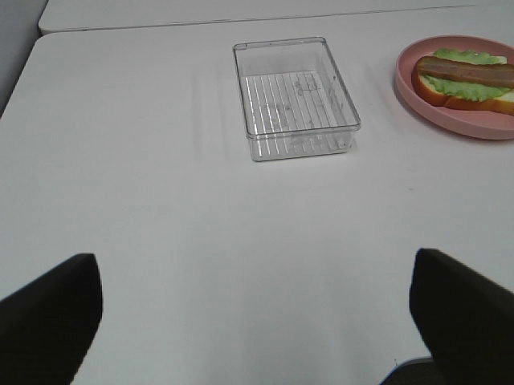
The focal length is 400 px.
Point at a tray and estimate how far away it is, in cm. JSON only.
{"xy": [347, 108], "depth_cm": 49.4}
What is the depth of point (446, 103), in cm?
53.1
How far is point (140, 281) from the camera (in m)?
0.38
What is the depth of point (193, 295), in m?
0.37
